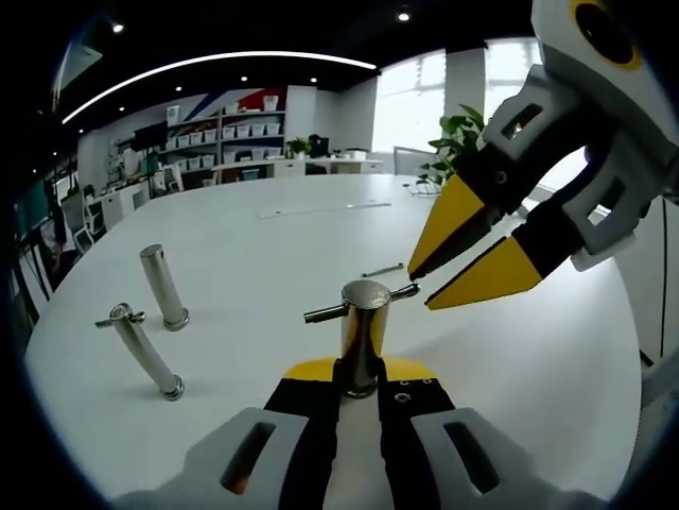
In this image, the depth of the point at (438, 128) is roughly 269.3 centimeters.
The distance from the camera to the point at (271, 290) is 19.2 centimeters.
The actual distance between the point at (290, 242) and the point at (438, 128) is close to 333.5 centimeters.
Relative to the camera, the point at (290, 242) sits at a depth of 28.8 centimeters.
